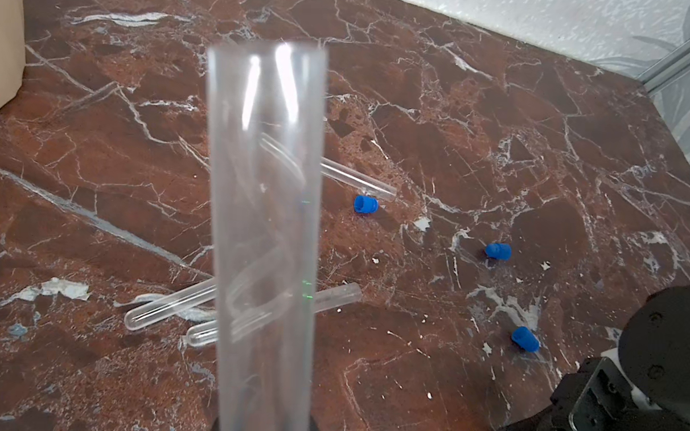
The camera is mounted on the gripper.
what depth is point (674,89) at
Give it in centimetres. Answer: 87.9 centimetres.
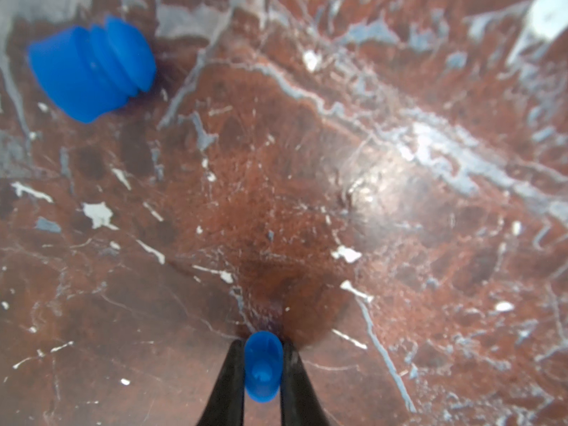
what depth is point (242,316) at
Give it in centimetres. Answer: 9.0 centimetres.
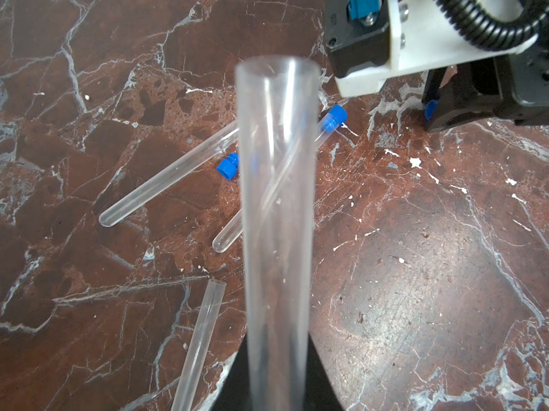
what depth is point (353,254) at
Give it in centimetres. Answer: 19.6 centimetres.
